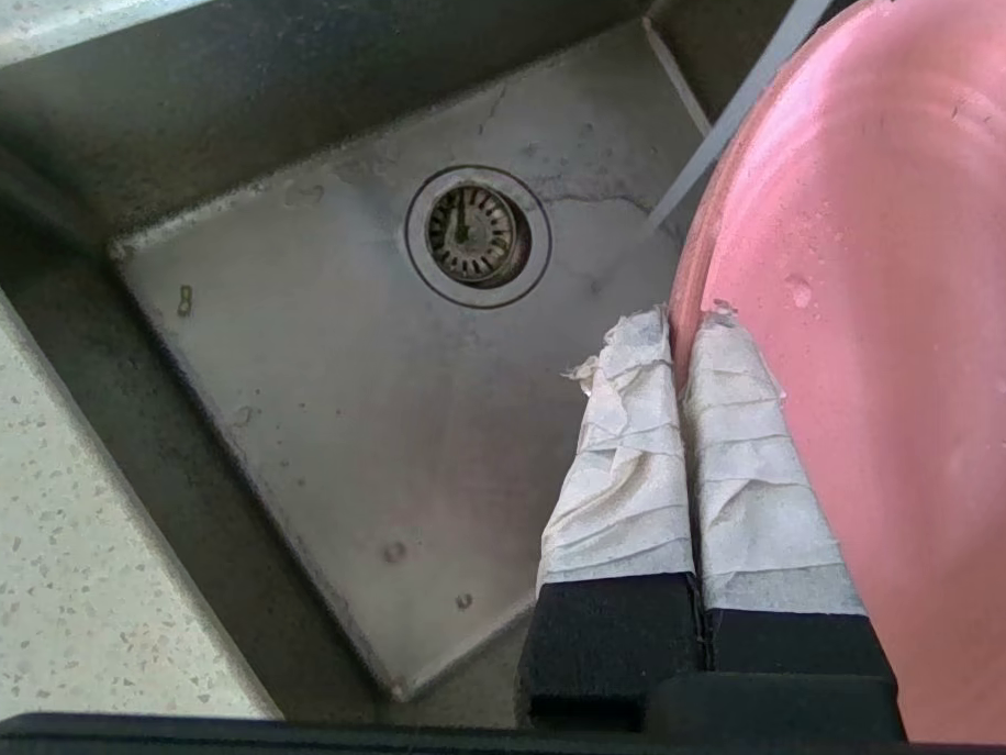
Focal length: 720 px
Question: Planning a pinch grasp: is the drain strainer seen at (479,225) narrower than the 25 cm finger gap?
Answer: yes

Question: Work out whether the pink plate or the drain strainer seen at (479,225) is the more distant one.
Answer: the drain strainer

